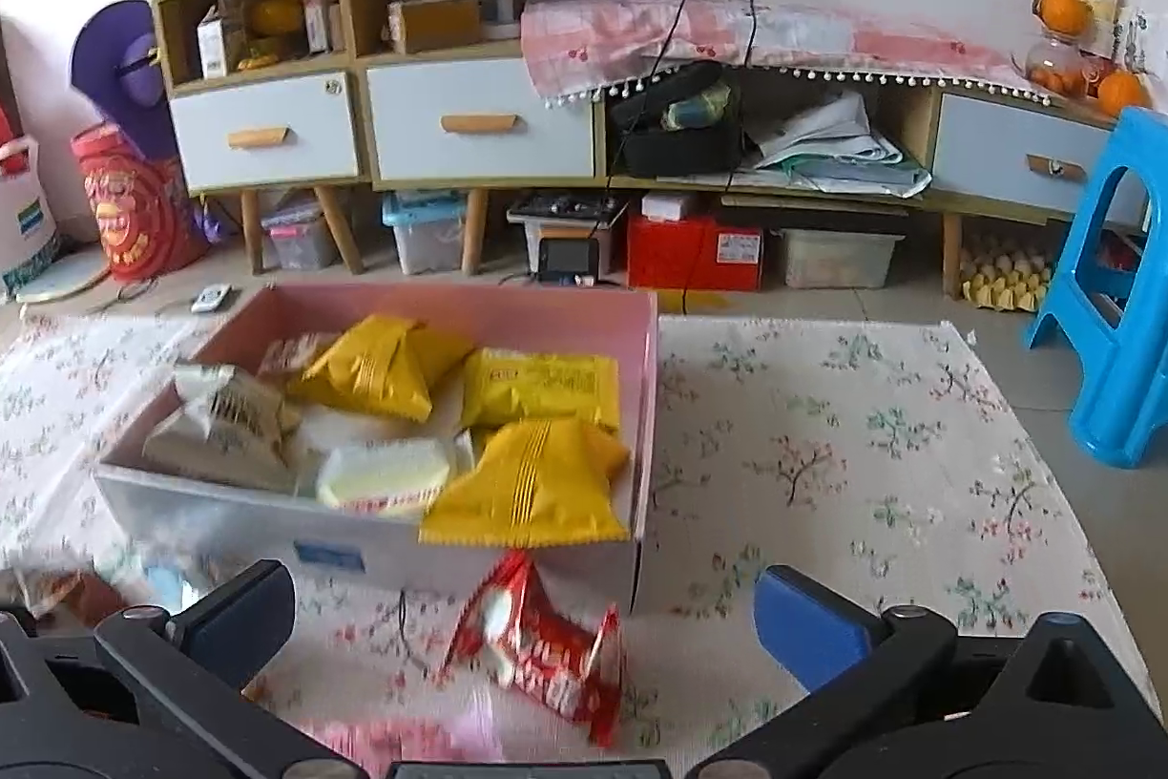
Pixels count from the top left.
The scene depth at the box at (696, 252) is 1.13 meters.
The distance separating the red candy packet at (531, 649) and the box at (696, 252) is roughly 0.99 meters.
Measured from the camera, the red candy packet at (531, 649) is 0.23 meters away.
The overall length of the box at (696, 252) works out to 0.22 meters.
